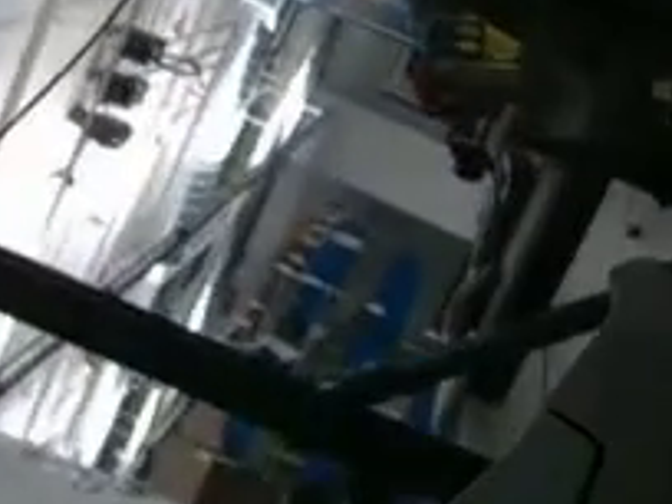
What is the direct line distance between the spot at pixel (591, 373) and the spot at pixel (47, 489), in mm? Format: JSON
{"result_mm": 4448}
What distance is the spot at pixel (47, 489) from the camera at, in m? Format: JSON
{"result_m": 4.33}
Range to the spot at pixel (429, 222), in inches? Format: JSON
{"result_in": 173}
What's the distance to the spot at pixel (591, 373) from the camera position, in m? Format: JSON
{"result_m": 0.08}
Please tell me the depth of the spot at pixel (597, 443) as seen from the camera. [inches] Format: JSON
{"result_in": 3}
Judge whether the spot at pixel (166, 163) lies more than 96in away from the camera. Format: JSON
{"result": true}
